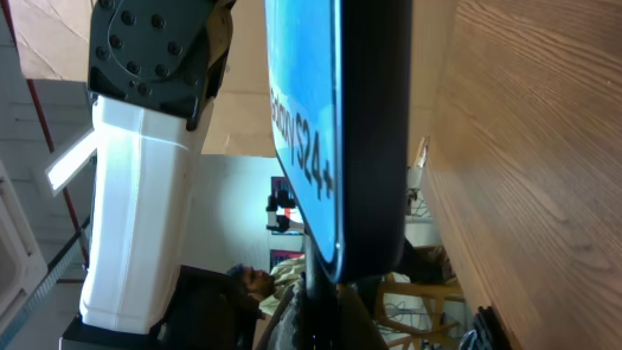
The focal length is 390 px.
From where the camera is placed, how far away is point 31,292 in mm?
2688

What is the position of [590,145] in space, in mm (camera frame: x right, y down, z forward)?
(267, -28, 348)

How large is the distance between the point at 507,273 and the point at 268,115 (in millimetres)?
573

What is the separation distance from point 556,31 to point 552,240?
0.229m

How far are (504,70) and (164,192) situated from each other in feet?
1.555

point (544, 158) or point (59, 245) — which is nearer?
point (544, 158)

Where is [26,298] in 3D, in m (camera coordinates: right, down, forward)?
(-1.860, 0.807, 2.648)

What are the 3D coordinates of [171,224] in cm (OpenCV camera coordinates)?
(-9.0, 3.2, 25.5)

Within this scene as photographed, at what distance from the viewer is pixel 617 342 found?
31.3cm

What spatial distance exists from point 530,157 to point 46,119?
153.81 inches

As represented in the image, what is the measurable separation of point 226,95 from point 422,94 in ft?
1.370

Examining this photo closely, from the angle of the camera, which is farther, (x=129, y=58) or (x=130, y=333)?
(x=130, y=333)

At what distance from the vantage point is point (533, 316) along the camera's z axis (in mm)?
434

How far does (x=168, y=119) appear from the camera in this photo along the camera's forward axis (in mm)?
216

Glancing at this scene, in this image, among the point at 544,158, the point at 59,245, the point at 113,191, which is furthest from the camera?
the point at 59,245

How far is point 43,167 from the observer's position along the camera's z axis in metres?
2.747

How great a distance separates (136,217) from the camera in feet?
0.810

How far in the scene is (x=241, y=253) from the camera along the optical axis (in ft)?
12.514

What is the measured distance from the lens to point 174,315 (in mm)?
317

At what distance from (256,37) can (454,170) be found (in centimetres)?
45.5

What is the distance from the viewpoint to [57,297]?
3.563m

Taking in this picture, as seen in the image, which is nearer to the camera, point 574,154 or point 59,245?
point 574,154

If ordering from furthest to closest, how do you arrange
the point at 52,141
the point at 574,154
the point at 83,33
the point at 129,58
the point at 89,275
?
the point at 52,141 → the point at 83,33 → the point at 574,154 → the point at 89,275 → the point at 129,58
